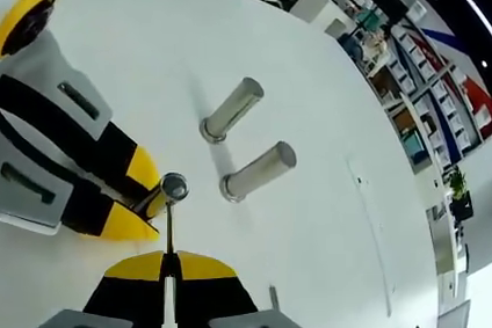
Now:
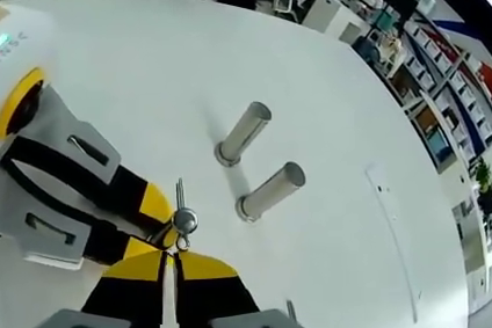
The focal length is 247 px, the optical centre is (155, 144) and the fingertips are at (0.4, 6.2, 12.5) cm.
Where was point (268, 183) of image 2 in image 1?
[255, 163]
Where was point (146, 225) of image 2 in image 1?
[131, 191]
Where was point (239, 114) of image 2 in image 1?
[229, 90]
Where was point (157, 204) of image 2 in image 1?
[144, 169]
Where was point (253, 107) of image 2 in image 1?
[246, 82]
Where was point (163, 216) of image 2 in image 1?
[149, 182]
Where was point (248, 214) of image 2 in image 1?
[233, 194]
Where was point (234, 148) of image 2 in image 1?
[221, 125]
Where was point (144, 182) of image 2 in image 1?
[133, 144]
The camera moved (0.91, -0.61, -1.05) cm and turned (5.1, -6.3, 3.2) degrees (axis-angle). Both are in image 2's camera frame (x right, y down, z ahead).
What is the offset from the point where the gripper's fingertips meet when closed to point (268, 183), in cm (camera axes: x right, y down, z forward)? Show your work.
In image 1: (255, 163)
Lens distortion: too large to triangulate
Estimated depth ≈ 16.1 cm
Right of the camera ≈ 8.1 cm
Down from the camera ≈ 2.8 cm
Offset = (right, down, depth) - fingertips = (8.1, 2.8, 16.1) - (0.4, 6.2, 12.5) = (7.7, -3.4, 3.6) cm
If I closed now, would that point be between the fingertips? no
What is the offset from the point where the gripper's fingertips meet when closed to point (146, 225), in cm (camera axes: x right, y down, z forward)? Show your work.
In image 1: (131, 191)
Lens distortion: small
With the camera's turn undone = (131, 191) rotated by (-5.1, 6.3, -3.2) degrees = (161, 215)
Disparity in x = 161 - 146 = 15 px
Pixels from centre = 161 - 155 = 6 px
Depth = (focal length · move right - pixels from centre · move ahead) / disparity = (247 · 0.91 - 6 · (-1.05)) / 15 = (224.77 - (-6.3)) / 15 = 231.07 / 15 = 15.4 cm
Right of the camera ≈ -0.6 cm
Down from the camera ≈ 5.3 cm
Offset = (right, down, depth) - fingertips = (-0.6, 5.3, 15.4) - (0.4, 6.2, 12.5) = (-1.0, -0.9, 2.9) cm
If I closed now, would that point be between the fingertips? no
